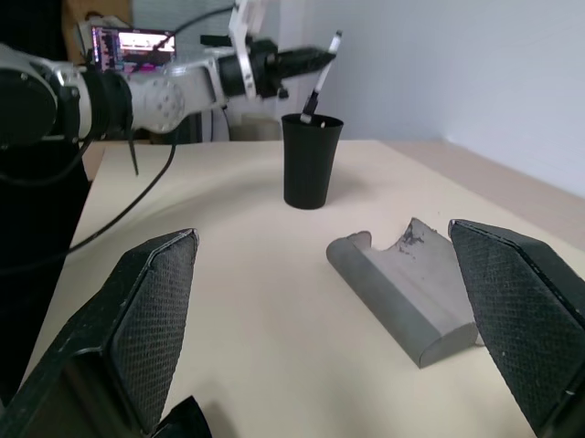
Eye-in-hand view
Q: From pixel (127, 240), how far is pixel (111, 240) in mm?
A: 18mm
Q: How far are pixel (68, 127) and pixel (510, 373) from each other in mm?
A: 358mm
Q: Please tell me the depth of pixel (504, 286) as seen from the camera. [mm]
A: 77mm
Q: Give me the direct distance from pixel (504, 286) to pixel (530, 340). [mm]
A: 12mm
Q: At what distance from the camera does pixel (127, 240) appear in mm?
A: 399mm
Q: Where along the depth axis is pixel (409, 375), counting from the camera in mm?
A: 266mm
Q: In this picture, how far from the camera is pixel (510, 373) in mm?
A: 75mm
Q: What distance separates pixel (530, 340) from the camera in mm?
A: 69mm
